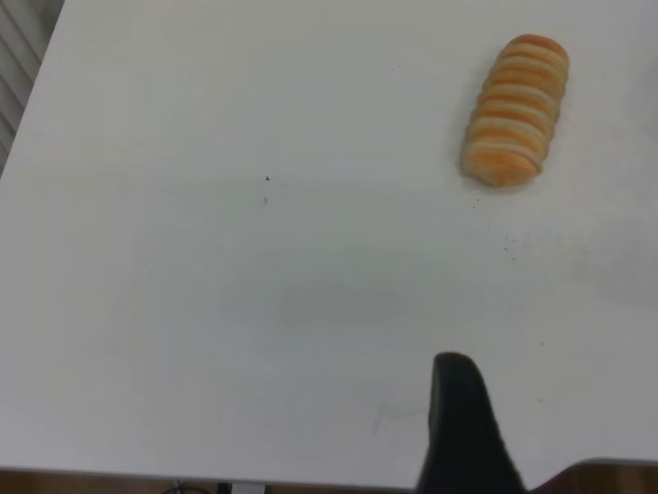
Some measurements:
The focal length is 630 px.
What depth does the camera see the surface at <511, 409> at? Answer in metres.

around 0.428 m

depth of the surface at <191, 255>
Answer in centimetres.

around 48.2 cm

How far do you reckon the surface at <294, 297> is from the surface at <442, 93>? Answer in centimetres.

around 23.1 cm

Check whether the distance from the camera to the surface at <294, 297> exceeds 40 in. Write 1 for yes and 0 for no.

0

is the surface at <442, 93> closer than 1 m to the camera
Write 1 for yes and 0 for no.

1

